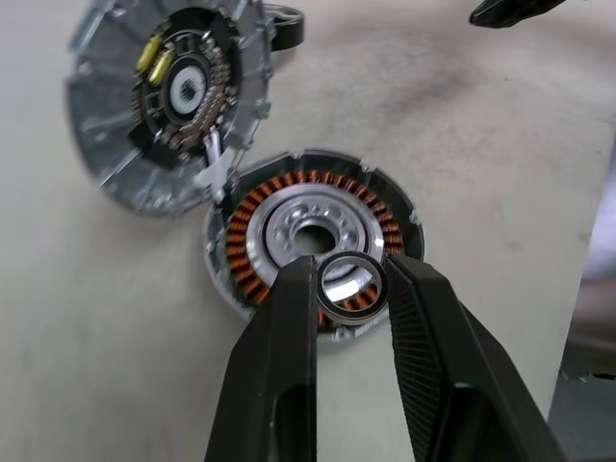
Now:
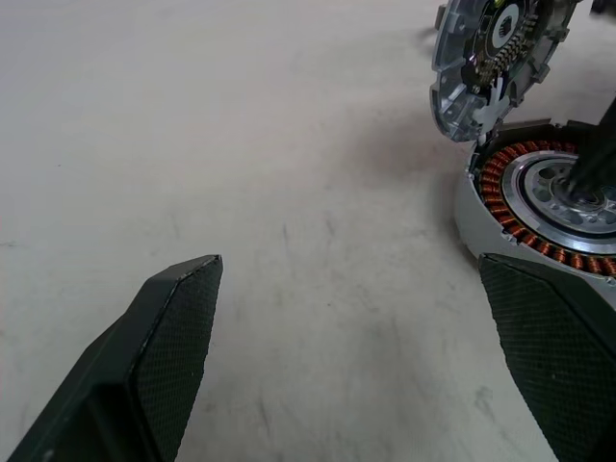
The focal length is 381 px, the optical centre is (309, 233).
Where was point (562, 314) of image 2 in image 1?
on the gripper
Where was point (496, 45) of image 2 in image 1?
[185, 111]
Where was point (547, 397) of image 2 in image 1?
on the gripper
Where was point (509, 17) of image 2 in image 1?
[188, 81]
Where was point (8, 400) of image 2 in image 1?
out of view
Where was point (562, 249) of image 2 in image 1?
hidden
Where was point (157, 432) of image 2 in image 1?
on the gripper
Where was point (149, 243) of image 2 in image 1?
out of view
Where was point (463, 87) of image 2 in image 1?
[159, 168]
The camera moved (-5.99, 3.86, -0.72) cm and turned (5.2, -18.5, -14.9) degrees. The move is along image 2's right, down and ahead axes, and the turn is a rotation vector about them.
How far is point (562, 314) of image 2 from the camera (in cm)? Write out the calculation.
In image 1: it moves with the camera, so can't triangulate
Depth by eye ≈ 6.9 cm
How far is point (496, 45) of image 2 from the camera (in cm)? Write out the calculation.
In image 1: (185, 111)
Lens distortion: small
Corrected for the turn = (185, 111) rotated by (-5.2, 18.5, 14.9) degrees = (341, 141)
Shift in x = 341 − 496 = -155 px
Pixels from centre = 341 − 309 = 32 px
Depth = (focal length × move right − pixels from centre × move ahead) / shift = (381 × (-5.99) − 32 × (-0.72)) / (-155) = (-2282.19 − (-23.04)) / (-155) = -2259.15 / (-155) = 14.6 cm
